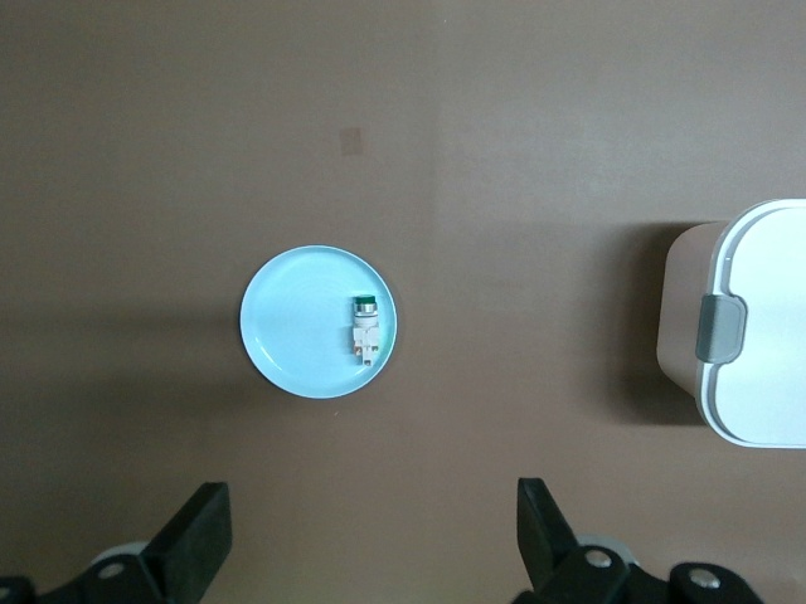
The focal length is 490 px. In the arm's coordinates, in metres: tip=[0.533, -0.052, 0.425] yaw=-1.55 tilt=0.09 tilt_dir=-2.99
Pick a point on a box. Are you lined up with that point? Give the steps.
Box: at (756, 341)
Going straight down, the gripper lands at: (394, 296)
Gap right in the image ≈ 0.339 m
Gap up in the image ≈ -0.028 m
Image right, in the arm's axes = (cos(yaw), sin(yaw)) = (cos(-1.55), sin(-1.55)) = (0.021, -1.000)
Image up, in the arm's axes = (-sin(yaw), cos(yaw)) = (1.000, 0.021)
Move = gap right * image right + gap up * image up = 0.339 * (0.021, -1.000) + (-0.028) * (1.000, 0.021) = (-0.021, -0.340) m
New position = tip + move = (0.533, -0.052) + (-0.021, -0.340) = (0.512, -0.392) m
Distance to move = sqrt((-0.021)^2 + (-0.340)^2) = 0.341 m
Lined up (within 0.02 m)? 0.341 >= 0.02, so no
